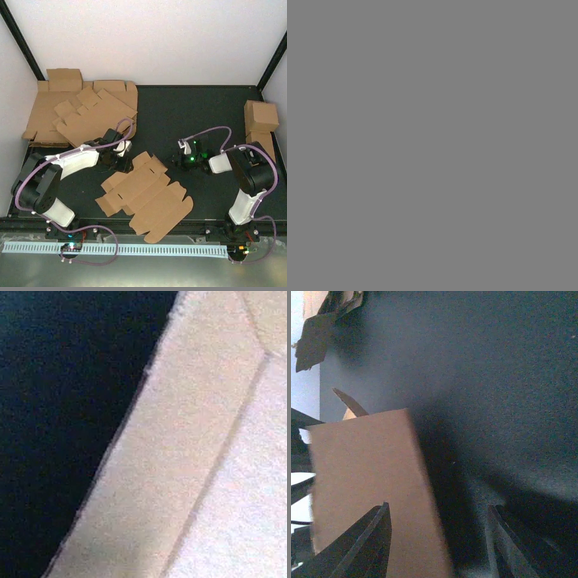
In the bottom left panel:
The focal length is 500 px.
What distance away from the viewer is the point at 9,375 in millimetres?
107

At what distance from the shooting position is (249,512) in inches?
5.42

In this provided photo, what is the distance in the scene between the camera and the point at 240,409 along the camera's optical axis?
0.13 metres

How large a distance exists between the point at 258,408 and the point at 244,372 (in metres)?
0.01

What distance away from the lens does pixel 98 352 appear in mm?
115

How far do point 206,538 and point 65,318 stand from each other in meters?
0.07

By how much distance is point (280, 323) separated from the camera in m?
0.12

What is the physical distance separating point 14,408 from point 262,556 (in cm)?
8.0

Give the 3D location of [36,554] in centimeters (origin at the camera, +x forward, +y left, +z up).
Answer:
(11.4, 2.5, -2.8)

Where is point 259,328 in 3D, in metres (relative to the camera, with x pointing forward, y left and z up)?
(0.125, -0.027, 0.025)

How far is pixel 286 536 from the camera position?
0.14 meters

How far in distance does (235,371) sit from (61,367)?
0.138 feet

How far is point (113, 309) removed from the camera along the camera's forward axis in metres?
0.12

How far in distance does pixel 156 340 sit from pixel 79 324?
2.0 cm

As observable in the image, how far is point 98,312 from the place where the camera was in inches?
4.49

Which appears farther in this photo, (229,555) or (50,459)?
(229,555)

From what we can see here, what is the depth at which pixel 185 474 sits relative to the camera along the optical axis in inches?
4.83

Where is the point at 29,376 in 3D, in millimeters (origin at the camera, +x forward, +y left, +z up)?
(109, 25, 13)

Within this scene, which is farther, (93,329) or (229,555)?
(229,555)
